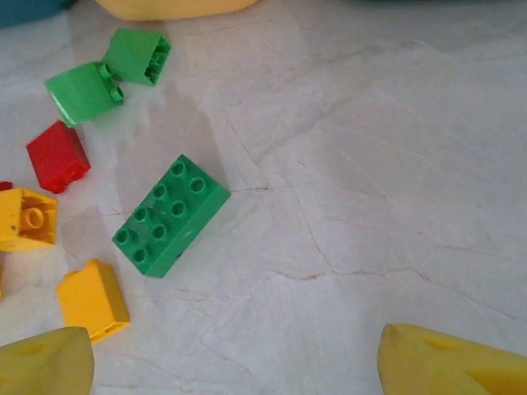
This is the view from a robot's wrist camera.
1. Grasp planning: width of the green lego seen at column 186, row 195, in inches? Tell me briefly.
I'd say 1.4 inches.
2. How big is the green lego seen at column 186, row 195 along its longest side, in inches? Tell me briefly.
Roughly 2.4 inches at its longest.
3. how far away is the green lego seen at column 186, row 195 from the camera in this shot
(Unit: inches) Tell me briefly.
8.7 inches from the camera.
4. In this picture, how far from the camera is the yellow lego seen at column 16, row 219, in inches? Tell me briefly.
Close to 9.6 inches.
